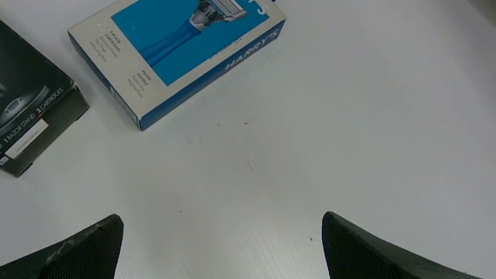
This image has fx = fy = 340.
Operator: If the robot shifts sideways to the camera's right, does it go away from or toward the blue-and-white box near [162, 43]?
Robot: away from
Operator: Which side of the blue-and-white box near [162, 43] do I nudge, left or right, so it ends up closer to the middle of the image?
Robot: left
